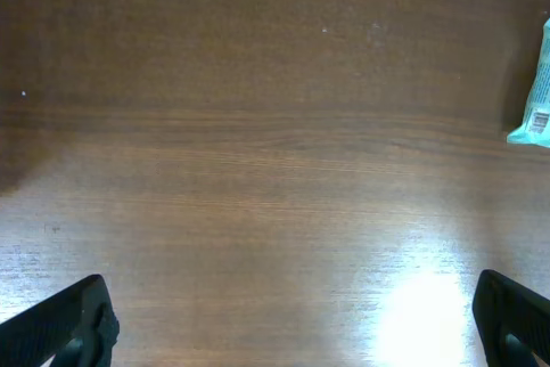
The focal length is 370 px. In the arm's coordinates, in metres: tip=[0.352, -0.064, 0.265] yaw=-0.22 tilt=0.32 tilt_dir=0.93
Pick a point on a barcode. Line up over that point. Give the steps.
Barcode: pixel (540, 117)
Where the gripper would land: (256, 152)
Gap right in the image ≈ 0.282 m
Gap up in the image ≈ 0.036 m
Image right, in the arm's axes = (cos(yaw), sin(yaw)) = (cos(-0.22), sin(-0.22)) = (0.976, -0.218)
Image up, in the arm's axes = (-sin(yaw), cos(yaw)) = (0.218, 0.976)
Move = gap right × image right + gap up × image up = 0.282 × (0.976, -0.218) + 0.036 × (0.218, 0.976) = (0.283, -0.026) m
New position = tip + move = (0.352, -0.064) + (0.283, -0.026) = (0.635, -0.090) m
Length of the move = √(0.283² + (-0.026)²) = 0.284 m
Lined up to begin with (within 0.02 m)? 0.284 ≥ 0.02, so no
